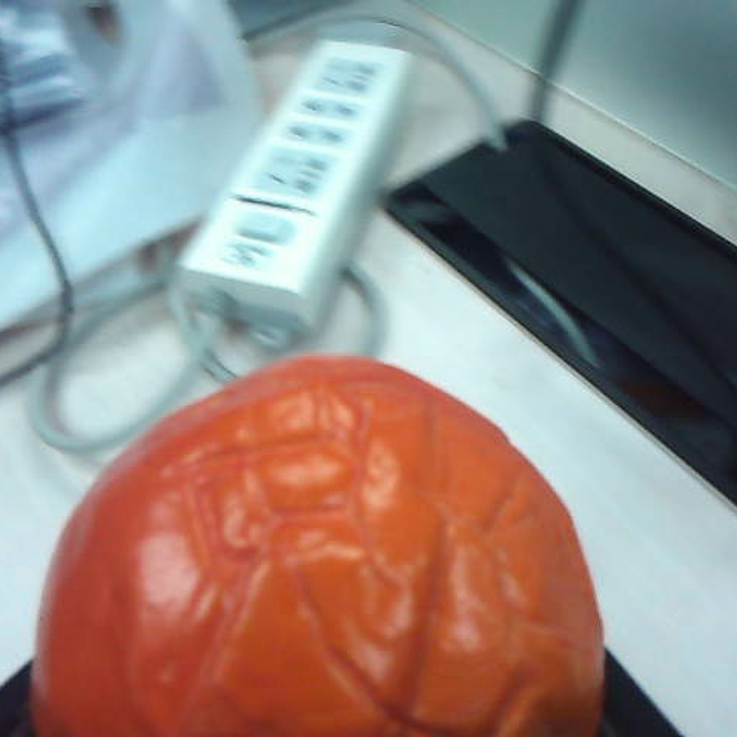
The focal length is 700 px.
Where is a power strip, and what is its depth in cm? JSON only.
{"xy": [266, 260], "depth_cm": 29.5}
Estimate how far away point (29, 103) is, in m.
0.356
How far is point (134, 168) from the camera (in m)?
0.321
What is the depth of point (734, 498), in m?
0.266
